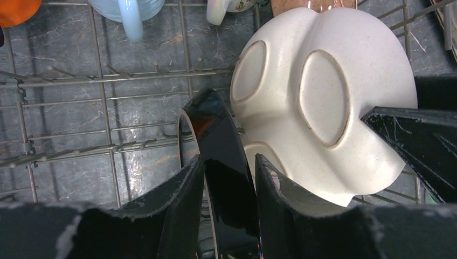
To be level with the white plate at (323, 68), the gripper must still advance 63 millimetres.
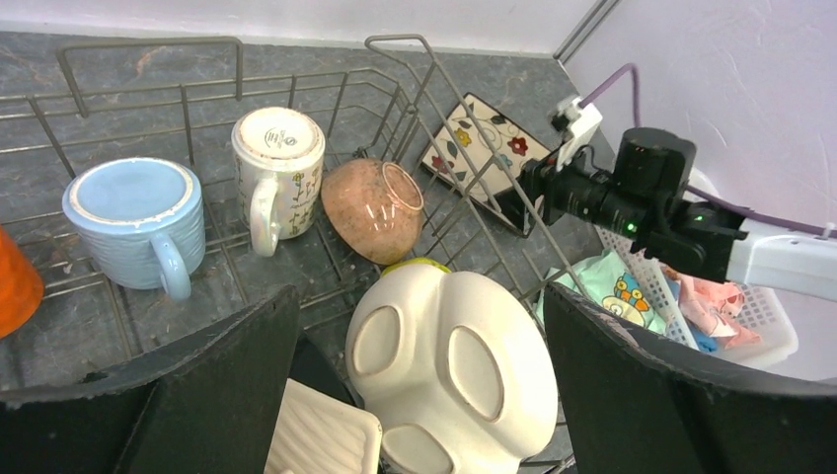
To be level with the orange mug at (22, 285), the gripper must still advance 107 millimetres.
